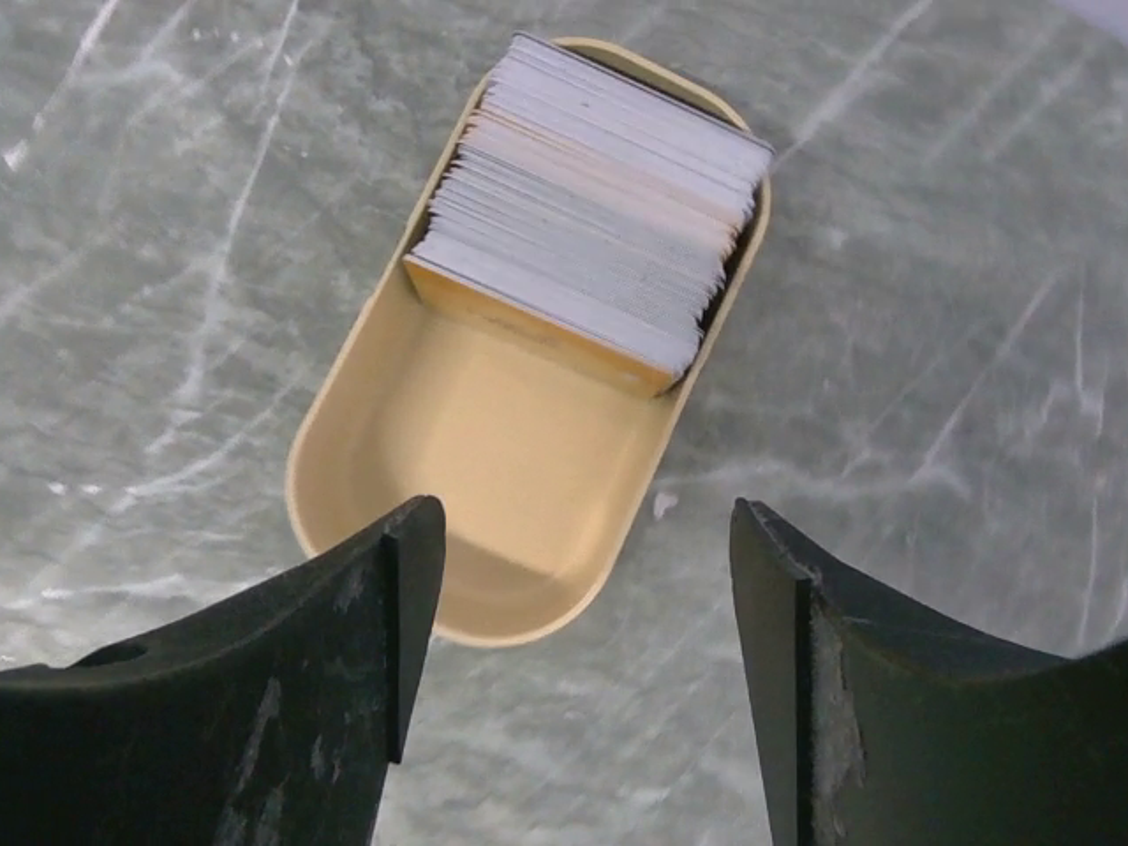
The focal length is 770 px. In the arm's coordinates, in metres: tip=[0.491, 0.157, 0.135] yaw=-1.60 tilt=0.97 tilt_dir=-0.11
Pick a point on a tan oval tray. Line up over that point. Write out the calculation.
Tan oval tray: pixel (489, 476)
Spot straight below the gripper: (560, 504)
Error right in the picture ≈ -0.024 m
Error up in the picture ≈ 0.010 m
Picture right, in the arm's axes = (cos(yaw), sin(yaw)) = (cos(-1.60), sin(-1.60)) = (-0.029, -1.000)
Picture up, in the arm's axes = (-sin(yaw), cos(yaw)) = (1.000, -0.029)
Move = error right × picture right + error up × picture up = -0.024 × (-0.029, -1.000) + 0.010 × (1.000, -0.029) = (0.011, 0.024) m
Goal = tip + move = (0.491, 0.157) + (0.011, 0.024) = (0.502, 0.181) m
Length of the move = √(0.011² + 0.024²) = 0.026 m
Lined up already (within 0.02 m)? 0.026 ≥ 0.02, so no
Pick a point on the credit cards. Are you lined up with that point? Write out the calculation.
Credit cards: pixel (586, 203)
Spot straight below the gripper: (560, 504)
Error right in the picture ≈ 0.005 m
Error up in the picture ≈ 0.089 m
Picture right, in the arm's axes = (cos(yaw), sin(yaw)) = (cos(-1.60), sin(-1.60)) = (-0.029, -1.000)
Picture up, in the arm's axes = (-sin(yaw), cos(yaw)) = (1.000, -0.029)
Move = error right × picture right + error up × picture up = 0.005 × (-0.029, -1.000) + 0.089 × (1.000, -0.029) = (0.089, -0.008) m
Goal = tip + move = (0.491, 0.157) + (0.089, -0.008) = (0.580, 0.149) m
Length of the move = √(0.089² + (-0.008)²) = 0.089 m
Lined up (within 0.02 m)? 0.089 ≥ 0.02, so no
